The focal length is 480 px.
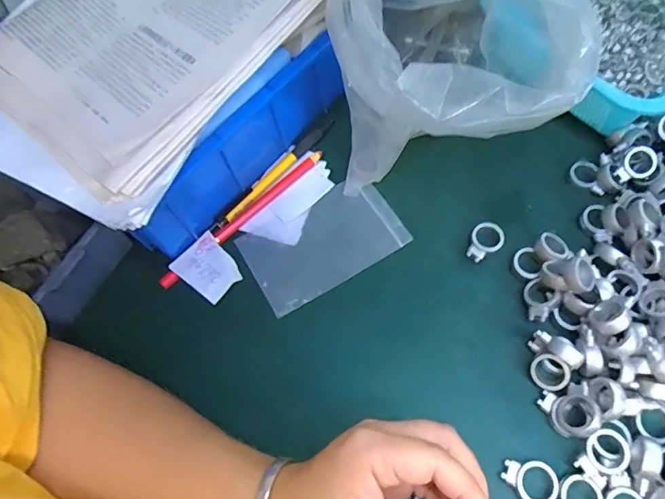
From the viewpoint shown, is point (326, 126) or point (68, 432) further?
point (326, 126)

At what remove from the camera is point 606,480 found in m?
0.29

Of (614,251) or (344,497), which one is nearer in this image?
(344,497)

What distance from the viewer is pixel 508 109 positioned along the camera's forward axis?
299 millimetres

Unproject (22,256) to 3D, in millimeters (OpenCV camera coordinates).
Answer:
(-221, 4, 369)

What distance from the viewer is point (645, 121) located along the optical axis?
0.38m

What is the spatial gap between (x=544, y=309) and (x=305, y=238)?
0.20 meters

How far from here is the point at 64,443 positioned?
285mm

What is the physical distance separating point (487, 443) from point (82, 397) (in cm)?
25.4

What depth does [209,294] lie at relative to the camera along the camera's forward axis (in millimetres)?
384

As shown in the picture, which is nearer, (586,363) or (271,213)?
(586,363)

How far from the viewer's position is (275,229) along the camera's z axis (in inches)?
16.33

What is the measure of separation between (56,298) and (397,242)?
254 millimetres

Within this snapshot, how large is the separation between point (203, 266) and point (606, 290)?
31.0 centimetres

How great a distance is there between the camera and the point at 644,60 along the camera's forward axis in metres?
0.42

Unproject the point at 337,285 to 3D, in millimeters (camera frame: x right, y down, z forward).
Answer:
(5, 28, 386)

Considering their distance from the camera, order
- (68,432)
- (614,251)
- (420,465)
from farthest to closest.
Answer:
(614,251), (68,432), (420,465)

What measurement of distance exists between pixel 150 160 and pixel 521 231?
28.1 centimetres

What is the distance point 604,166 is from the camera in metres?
0.38

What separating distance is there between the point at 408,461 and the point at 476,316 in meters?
0.14

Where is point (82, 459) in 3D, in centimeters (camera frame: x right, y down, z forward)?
(-13.4, 11.3, 28.0)

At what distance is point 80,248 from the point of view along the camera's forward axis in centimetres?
36.6

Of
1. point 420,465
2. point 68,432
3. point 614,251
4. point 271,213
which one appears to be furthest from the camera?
point 271,213
